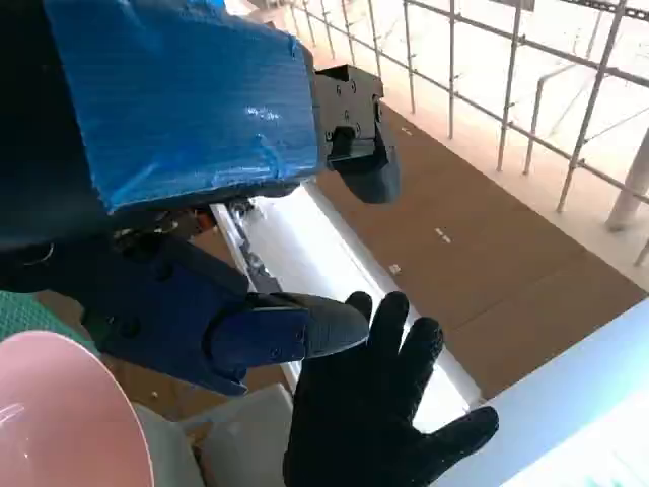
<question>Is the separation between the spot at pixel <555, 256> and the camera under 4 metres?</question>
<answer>yes</answer>
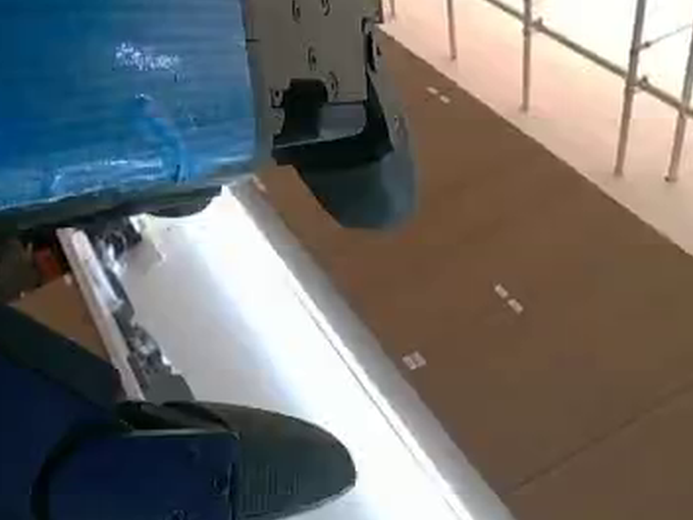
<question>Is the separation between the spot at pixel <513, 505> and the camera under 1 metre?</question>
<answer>no</answer>
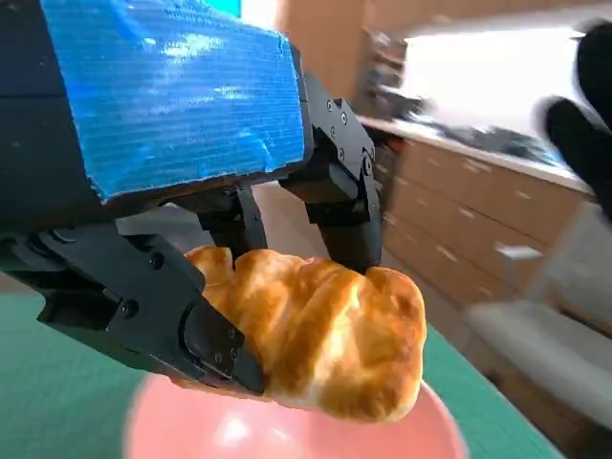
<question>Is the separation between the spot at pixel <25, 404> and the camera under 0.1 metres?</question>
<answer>no</answer>
